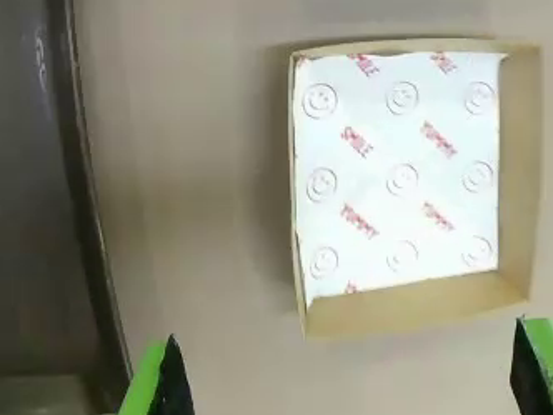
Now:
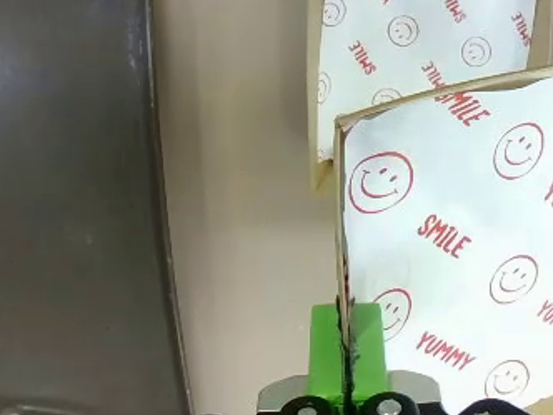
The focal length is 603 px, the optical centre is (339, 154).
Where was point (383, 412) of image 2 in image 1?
on the gripper
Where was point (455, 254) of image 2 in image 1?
moved
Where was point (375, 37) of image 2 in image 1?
out of view
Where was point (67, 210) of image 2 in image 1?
out of view
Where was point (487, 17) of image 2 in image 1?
out of view
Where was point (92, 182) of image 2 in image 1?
out of view
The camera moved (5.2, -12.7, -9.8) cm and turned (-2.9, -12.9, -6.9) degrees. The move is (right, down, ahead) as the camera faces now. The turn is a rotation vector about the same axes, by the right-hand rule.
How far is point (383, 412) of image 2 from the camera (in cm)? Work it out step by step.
Same point in image 1: it moves with the camera, so can't triangulate
Depth by eye: about 10.2 cm
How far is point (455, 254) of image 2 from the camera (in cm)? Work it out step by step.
Same point in image 1: it moved, so can't triangulate
Depth by eye: about 17.1 cm
